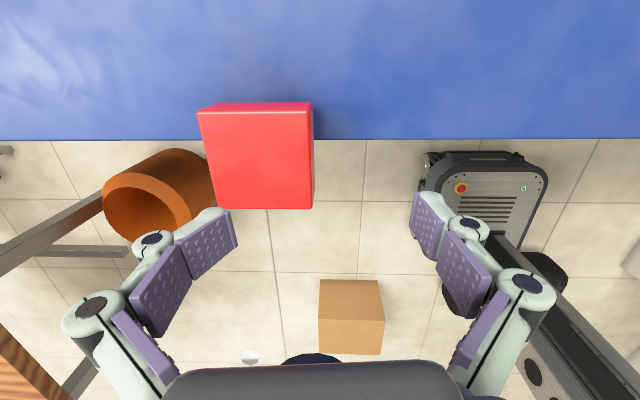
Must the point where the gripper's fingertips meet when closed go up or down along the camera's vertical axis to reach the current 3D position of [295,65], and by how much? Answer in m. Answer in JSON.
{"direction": "up", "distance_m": 0.086}

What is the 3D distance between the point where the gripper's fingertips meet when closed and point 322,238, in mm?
1303

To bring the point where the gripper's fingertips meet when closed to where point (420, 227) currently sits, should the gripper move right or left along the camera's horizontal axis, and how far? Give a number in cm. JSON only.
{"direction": "right", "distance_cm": 5.3}

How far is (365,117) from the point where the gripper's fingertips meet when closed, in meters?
0.071

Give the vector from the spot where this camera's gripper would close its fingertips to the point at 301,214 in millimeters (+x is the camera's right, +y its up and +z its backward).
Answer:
(-96, -70, -1217)

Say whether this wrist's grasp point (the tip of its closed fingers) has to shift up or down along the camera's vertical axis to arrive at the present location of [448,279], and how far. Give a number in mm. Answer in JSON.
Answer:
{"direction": "down", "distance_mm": 25}

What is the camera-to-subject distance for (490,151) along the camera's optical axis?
1073 mm

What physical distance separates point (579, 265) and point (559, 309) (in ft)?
3.443

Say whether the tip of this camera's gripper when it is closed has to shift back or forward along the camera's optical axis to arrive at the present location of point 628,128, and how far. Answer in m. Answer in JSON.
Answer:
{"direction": "forward", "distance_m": 0.019}

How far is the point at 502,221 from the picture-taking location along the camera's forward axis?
103.7 centimetres

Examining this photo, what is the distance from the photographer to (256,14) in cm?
13.9

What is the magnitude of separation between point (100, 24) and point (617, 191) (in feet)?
6.168

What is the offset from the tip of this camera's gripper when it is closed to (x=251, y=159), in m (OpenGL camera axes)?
(-0.036, 0.030, -0.005)

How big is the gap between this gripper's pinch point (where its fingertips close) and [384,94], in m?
0.084

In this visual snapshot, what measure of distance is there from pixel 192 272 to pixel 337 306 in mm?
1407

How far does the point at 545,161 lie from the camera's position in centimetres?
116.4

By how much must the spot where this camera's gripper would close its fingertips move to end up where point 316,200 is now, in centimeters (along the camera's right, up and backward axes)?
(-1.6, 0.5, -117.2)

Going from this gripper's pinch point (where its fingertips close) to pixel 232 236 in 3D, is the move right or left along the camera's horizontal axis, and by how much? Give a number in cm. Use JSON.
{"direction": "left", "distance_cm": 4.2}

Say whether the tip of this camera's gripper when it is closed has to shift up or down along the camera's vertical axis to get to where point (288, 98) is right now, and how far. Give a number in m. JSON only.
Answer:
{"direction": "up", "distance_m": 0.070}

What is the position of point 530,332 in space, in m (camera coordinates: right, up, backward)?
(0.066, -0.042, -0.081)
